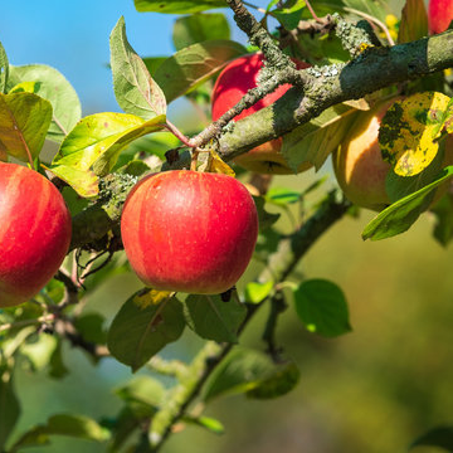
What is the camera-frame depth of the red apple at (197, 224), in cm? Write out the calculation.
Edges: (120, 231), (258, 231)
Physical span parallel to the image plane ≈ 7.2 cm
Apparent span = 258 - 120 = 138 px
Focal length ≈ 4140 px
Depth = focal length * physical span / apparent span = 4140 * 7.2 / 138 = 216.0 cm
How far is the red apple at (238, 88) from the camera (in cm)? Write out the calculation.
Edges: (260, 52), (260, 173)
Physical span parallel to the image plane ≈ 6.7 cm
Apparent span = 173 - 52 = 121 px
Depth = focal length * physical span / apparent span = 4140 * 6.7 / 121 = 229.2 cm
